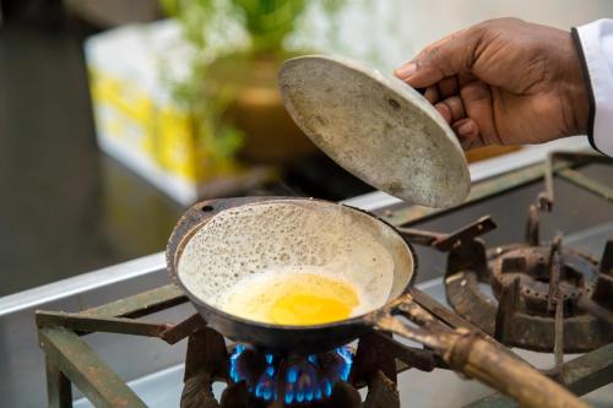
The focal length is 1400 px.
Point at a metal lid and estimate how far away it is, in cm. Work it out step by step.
Location: (376, 129)
Edge pixels: (283, 65), (467, 192)
Span in pixels = √((467 − 283)² + (192 − 65)²) = 224 px
True span ≈ 15.0 cm
Distance = focal length × true span ÷ span in pixels = 1400 × 15.0 ÷ 224 = 93.8 cm
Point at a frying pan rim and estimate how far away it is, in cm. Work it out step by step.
Location: (291, 327)
Edge pixels: (171, 271), (416, 276)
Span in pixels = √((416 − 171)² + (276 − 271)²) = 245 px
True span ≈ 14.5 cm
Distance = focal length × true span ÷ span in pixels = 1400 × 14.5 ÷ 245 = 82.9 cm
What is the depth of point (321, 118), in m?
0.97
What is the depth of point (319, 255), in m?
0.97
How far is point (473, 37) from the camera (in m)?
1.03
